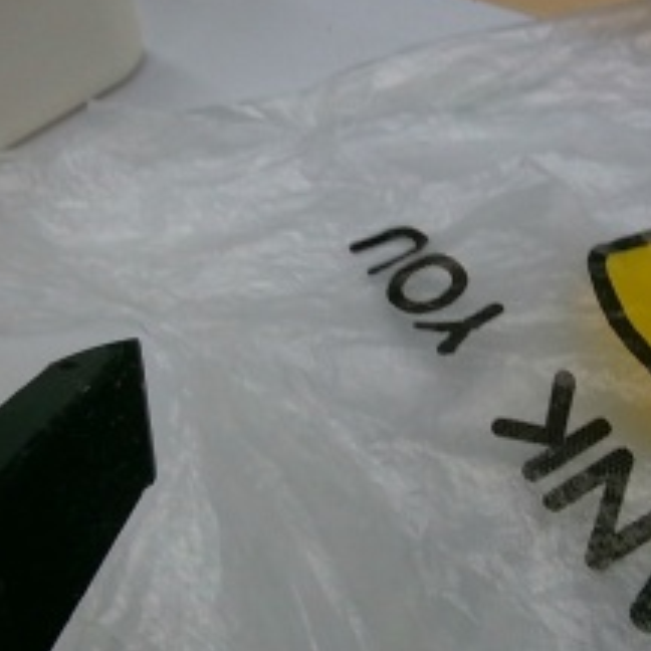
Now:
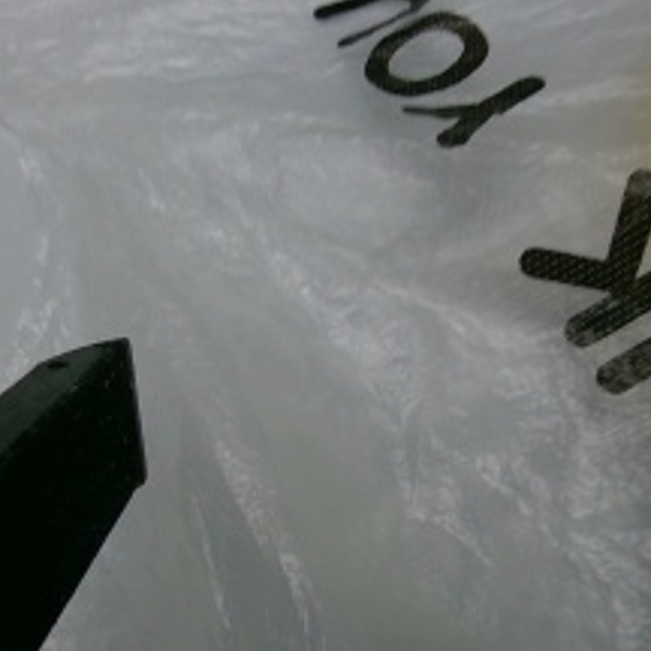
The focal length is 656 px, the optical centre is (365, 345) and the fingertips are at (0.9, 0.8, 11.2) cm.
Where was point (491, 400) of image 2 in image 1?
[476, 517]
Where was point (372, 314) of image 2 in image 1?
[397, 461]
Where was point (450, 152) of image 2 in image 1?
[445, 357]
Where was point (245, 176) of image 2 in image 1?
[312, 369]
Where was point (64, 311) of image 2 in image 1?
[193, 459]
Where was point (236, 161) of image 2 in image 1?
[305, 359]
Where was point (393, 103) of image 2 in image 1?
[407, 320]
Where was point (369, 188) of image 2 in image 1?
[393, 378]
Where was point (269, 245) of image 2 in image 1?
[328, 415]
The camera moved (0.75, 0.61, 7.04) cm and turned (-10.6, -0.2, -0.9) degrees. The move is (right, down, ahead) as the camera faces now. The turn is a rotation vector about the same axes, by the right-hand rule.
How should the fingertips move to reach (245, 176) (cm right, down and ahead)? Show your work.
In image 1: (312, 369)
Lens distortion: small
Without the rotation = (312, 369) rotated by (10.6, 0.2, 0.9) degrees = (314, 246)
Disparity in y = 246 − 176 = 70 px
Pixels from centre = 246 − 345 = -99 px
Depth = (focal length × move down − pixels from centre × move ahead) / disparity = (656 × 0.61 − (-99) × 7.04) / 70 = (400.16 − (-696.96)) / 70 = 1097.12 / 70 = 15.7 cm
Right of the camera = (x − centre x) × depth / focal length = (245 − 365) × 15.7 / 656 = -2.9 cm
Down from the camera = (y − centre y) × depth / focal length = (176 − 345) × 15.7 / 656 = -4.0 cm
Offset = (right, down, depth) − fingertips = (-2.9, -4.0, 15.7) − (0.9, 0.8, 11.2) = (-3.8, -4.8, 4.5) cm
Would the fingertips close on that exact spot? no
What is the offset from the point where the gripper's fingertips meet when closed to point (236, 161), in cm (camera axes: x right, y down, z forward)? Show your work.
In image 1: (305, 359)
Lens distortion: small
Without the rotation = (305, 359) rotated by (10.6, 0.2, 0.9) degrees = (307, 236)
Disparity in y = 236 − 161 = 75 px
Pixels from centre = 236 − 345 = -109 px
Depth = (focal length × move down − pixels from centre × move ahead) / disparity = (656 × 0.61 − (-109) × 7.04) / 75 = (400.16 − (-767.36)) / 75 = 1167.52 / 75 = 15.6 cm
Right of the camera = (x − centre x) × depth / focal length = (236 − 365) × 15.6 / 656 = -3.1 cm
Down from the camera = (y − centre y) × depth / focal length = (161 − 345) × 15.6 / 656 = -4.4 cm
Offset = (right, down, depth) − fingertips = (-3.1, -4.4, 15.6) − (0.9, 0.8, 11.2) = (-4.0, -5.2, 4.4) cm
Would the fingertips close on that exact spot? no
